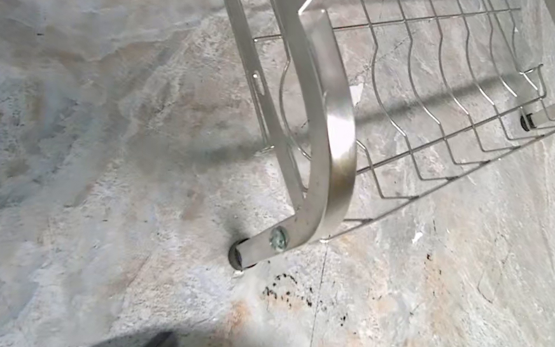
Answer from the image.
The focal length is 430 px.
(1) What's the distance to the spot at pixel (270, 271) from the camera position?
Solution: 0.274 m
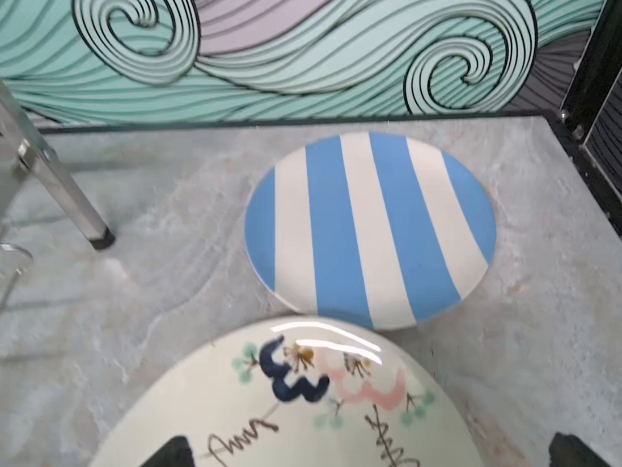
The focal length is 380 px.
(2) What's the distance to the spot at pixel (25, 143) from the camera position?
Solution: 0.263 m
